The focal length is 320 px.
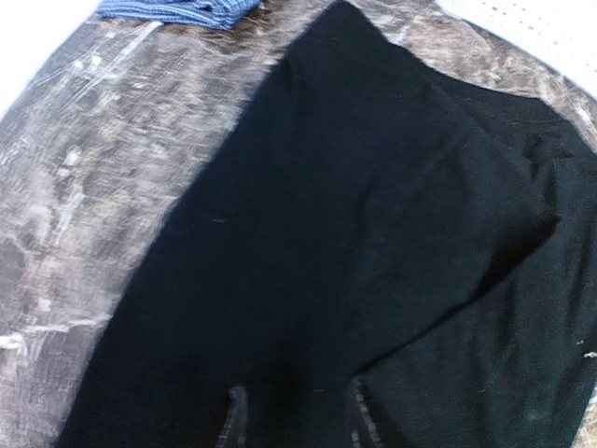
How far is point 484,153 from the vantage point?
0.492ft

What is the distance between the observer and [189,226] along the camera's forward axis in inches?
5.91

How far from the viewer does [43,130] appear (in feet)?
0.705

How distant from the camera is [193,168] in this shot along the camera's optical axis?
0.183 m

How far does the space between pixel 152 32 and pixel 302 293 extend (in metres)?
0.260

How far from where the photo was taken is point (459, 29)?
204 mm

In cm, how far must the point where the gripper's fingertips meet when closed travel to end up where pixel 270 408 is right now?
4.6

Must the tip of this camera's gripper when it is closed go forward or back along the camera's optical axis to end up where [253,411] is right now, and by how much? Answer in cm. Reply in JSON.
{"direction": "forward", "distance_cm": 3.4}

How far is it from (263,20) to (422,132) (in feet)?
0.529

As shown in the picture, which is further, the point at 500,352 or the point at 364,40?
the point at 364,40

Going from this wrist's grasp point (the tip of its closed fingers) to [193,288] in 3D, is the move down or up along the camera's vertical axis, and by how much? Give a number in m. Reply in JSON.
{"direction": "up", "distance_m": 0.025}

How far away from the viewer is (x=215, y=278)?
14.3 centimetres

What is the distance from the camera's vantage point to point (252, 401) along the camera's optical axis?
0.419ft

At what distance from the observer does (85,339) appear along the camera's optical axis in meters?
0.157

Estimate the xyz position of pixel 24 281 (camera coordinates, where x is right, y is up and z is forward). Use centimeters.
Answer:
(-19.1, -4.0, 17.2)

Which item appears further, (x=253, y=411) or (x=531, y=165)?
(x=531, y=165)

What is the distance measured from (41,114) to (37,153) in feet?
0.160

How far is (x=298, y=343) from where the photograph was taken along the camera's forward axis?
0.136m

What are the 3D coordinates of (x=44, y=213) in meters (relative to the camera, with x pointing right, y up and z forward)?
(-0.181, 0.009, 0.187)

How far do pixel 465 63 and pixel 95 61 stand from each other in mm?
317

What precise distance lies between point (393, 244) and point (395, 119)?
0.228 ft

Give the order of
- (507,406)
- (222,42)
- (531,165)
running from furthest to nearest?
(222,42), (531,165), (507,406)

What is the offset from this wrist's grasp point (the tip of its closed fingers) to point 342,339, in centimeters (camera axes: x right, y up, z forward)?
(2.1, 0.3, 4.2)

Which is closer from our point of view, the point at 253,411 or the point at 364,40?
the point at 253,411

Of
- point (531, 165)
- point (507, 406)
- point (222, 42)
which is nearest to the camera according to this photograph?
point (507, 406)

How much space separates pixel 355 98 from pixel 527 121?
0.393ft

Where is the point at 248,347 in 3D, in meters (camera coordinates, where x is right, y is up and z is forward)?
(-0.019, -0.055, 0.135)
